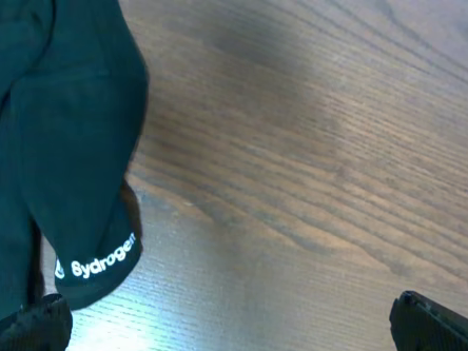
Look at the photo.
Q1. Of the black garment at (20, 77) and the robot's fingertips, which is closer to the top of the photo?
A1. the black garment at (20, 77)

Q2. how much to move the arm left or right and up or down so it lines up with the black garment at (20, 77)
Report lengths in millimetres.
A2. left 151, then up 38

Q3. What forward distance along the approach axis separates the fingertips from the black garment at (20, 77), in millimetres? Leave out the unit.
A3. 181

